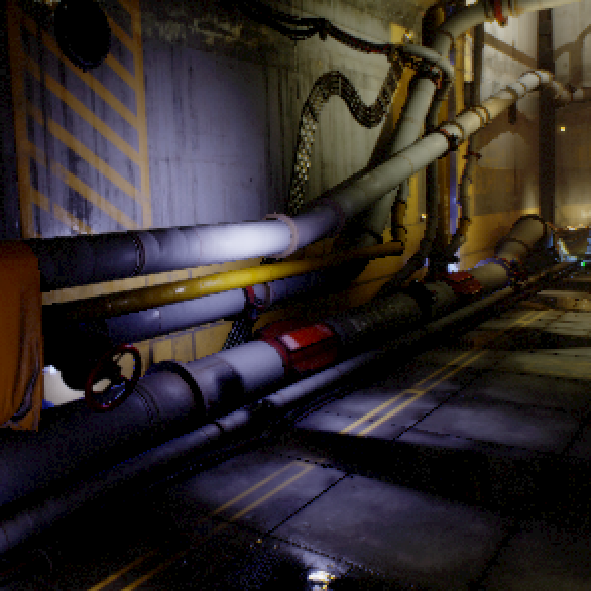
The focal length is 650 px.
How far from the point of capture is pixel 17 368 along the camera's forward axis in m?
5.17

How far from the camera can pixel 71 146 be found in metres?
7.02

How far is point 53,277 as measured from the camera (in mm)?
5464

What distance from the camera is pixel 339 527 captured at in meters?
5.53

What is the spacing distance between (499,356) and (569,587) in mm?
6724

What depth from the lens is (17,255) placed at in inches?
201

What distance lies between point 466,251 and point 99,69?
14169 mm

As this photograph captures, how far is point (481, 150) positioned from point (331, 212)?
39.2 ft

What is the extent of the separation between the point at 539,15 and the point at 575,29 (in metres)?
1.37

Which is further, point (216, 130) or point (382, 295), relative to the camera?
point (382, 295)

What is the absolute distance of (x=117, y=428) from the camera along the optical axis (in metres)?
6.19

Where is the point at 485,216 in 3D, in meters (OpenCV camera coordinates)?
(5.47, -2.47, 20.99)

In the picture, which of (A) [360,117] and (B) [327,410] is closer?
(B) [327,410]

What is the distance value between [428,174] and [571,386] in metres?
8.17

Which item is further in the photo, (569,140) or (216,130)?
(569,140)

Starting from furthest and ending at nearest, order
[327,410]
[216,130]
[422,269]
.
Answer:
[422,269], [216,130], [327,410]

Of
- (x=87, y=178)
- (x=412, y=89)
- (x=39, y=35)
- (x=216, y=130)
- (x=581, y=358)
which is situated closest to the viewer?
(x=39, y=35)

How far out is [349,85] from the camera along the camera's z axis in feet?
42.3

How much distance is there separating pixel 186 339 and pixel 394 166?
5356 mm

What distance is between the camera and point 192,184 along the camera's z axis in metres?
8.96

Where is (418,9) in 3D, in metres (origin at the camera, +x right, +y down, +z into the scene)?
(2.75, -6.77, 15.68)

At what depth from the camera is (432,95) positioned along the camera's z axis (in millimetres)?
15097

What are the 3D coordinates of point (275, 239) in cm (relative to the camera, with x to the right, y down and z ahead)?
(-32, -77, 859)
